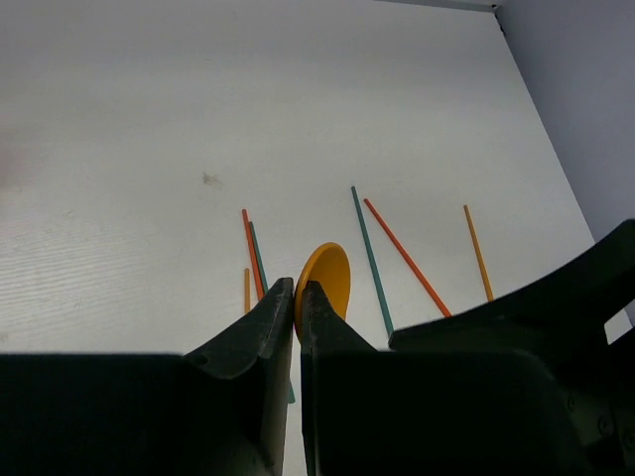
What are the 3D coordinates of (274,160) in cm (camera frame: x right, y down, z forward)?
(-4.5, -9.6, 44.5)

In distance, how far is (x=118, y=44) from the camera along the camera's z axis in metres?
0.406

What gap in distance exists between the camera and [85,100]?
0.376m

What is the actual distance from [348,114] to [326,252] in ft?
1.328

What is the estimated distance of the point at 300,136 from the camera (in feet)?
1.536

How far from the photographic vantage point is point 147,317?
347 millimetres

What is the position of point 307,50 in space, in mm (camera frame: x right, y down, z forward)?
(-9, -257, 511)

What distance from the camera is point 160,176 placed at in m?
0.386

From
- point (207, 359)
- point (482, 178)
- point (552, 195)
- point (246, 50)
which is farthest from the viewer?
point (552, 195)

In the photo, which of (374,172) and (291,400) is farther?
(374,172)

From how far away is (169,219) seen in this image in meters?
0.379

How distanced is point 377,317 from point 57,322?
1.025 ft

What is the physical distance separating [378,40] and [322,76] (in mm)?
136

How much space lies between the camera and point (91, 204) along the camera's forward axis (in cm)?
35.4

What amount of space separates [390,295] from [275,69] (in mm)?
310

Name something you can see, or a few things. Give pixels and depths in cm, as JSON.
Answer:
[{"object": "orange-yellow spoon", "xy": [330, 277], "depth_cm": 15.4}]

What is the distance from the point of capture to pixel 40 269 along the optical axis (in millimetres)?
323

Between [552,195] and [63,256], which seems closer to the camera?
[63,256]
